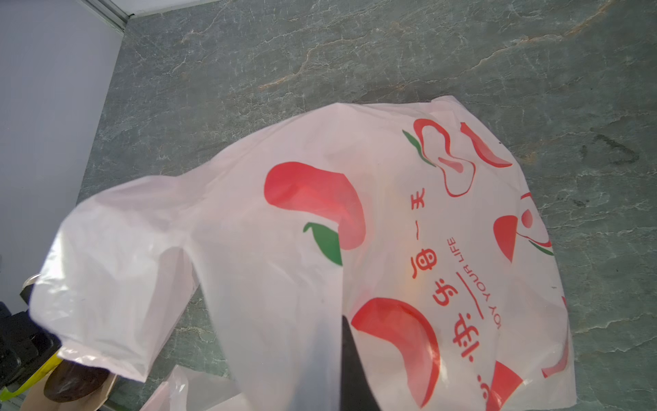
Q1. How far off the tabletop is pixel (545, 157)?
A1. 0.000 m.

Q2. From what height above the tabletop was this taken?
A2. 0.313 m.

